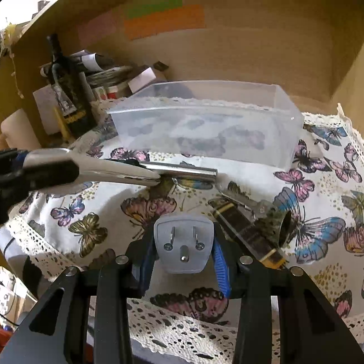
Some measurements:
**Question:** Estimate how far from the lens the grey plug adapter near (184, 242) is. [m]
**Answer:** 0.103

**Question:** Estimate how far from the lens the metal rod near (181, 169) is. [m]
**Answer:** 0.199

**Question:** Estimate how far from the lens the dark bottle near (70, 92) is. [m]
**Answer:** 0.290

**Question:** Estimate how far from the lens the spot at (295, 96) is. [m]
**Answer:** 0.318

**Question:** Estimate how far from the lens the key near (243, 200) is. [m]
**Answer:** 0.171

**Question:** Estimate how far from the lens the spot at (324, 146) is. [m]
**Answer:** 0.219

